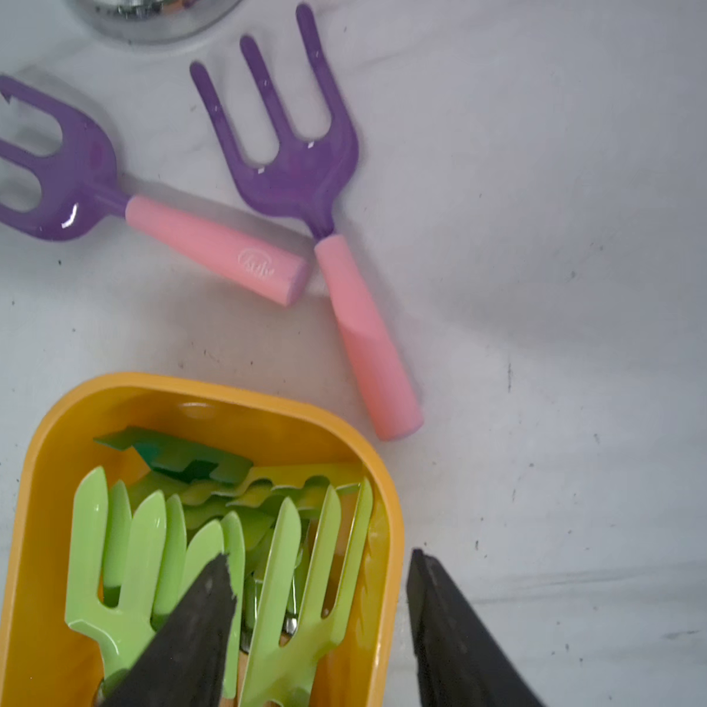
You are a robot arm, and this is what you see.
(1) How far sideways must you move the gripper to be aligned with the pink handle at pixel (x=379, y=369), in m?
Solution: Maybe 0.025m right.
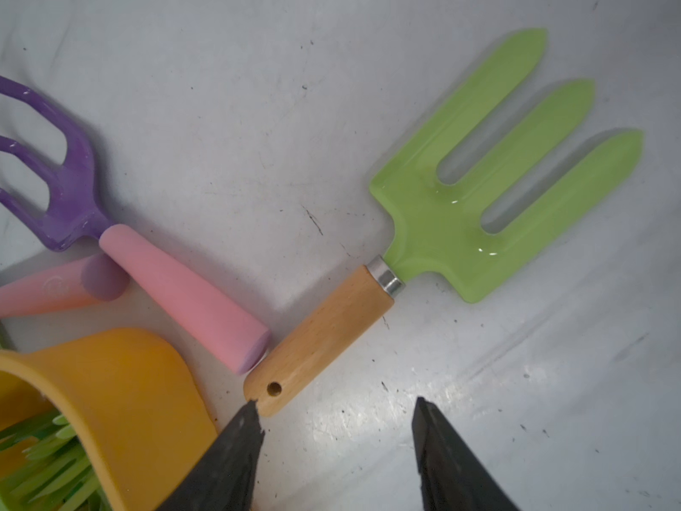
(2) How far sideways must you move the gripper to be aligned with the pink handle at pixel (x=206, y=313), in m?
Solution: Maybe 0.066m left.
